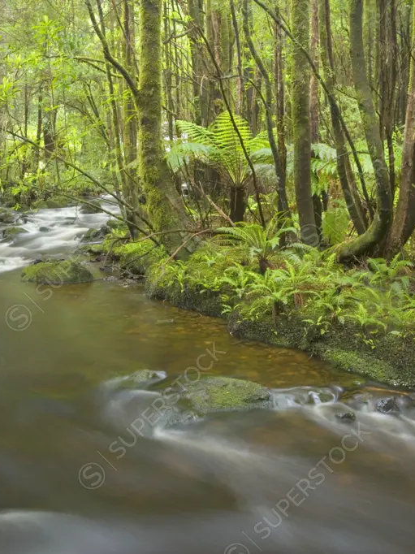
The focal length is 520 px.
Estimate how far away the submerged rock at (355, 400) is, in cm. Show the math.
Endpoints: (341, 401), (372, 402)
Physical span ≈ 30.2 cm
Span in pixels = √((372 − 341)² + (402 − 401)²) = 31 px
Distance = focal length × physical span / span in pixels = 520 × 30.2 / 31 = 506.6 cm
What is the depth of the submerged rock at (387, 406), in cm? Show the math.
Endpoints: (375, 407), (399, 407)
Physical span ≈ 22.3 cm
Span in pixels = 399 − 375 = 24 px
Distance = focal length × physical span / span in pixels = 520 × 22.3 / 24 = 483.2 cm
